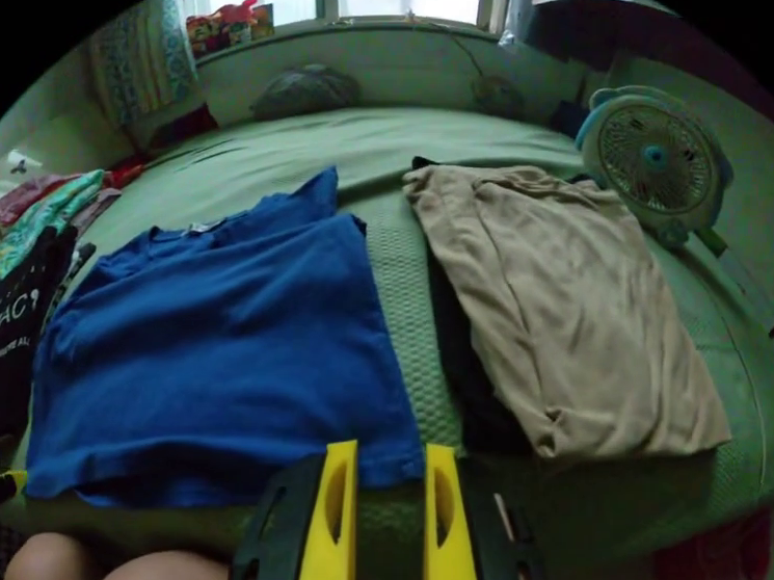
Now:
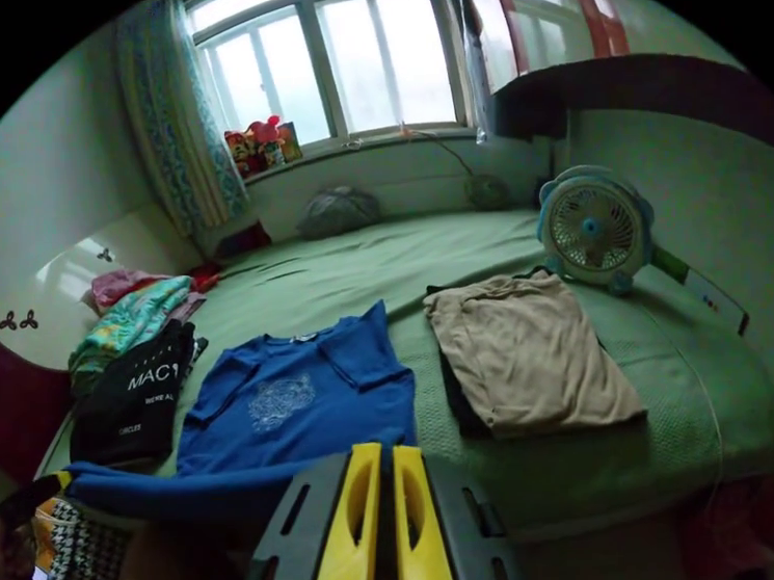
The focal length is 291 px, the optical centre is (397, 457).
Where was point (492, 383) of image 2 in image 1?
[544, 343]
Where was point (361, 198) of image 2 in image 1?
[337, 77]
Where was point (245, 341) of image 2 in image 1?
[129, 240]
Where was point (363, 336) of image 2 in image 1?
[291, 220]
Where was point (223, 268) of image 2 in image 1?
[152, 158]
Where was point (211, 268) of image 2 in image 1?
[137, 159]
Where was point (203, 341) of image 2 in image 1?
[88, 249]
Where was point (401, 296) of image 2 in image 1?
[367, 171]
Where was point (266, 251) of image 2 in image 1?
[208, 135]
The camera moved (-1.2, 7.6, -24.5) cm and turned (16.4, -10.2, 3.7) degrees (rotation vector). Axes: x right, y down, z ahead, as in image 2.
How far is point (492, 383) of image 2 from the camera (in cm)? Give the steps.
Match in image 1: (544, 343)
Lens distortion: too large to triangulate
Depth ≈ 42.5 cm
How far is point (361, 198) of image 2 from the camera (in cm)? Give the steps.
Match in image 1: (337, 77)
Lens distortion: too large to triangulate
Depth ≈ 132.8 cm
